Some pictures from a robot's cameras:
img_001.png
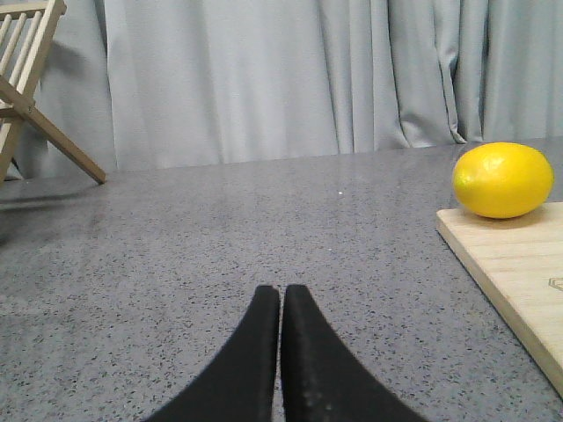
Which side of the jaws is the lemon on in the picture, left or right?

right

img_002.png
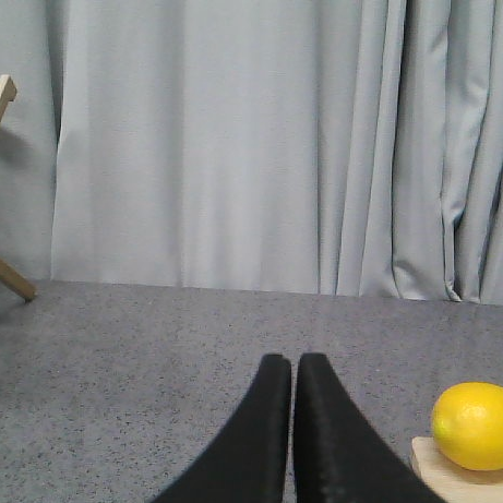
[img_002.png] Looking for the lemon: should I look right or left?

right

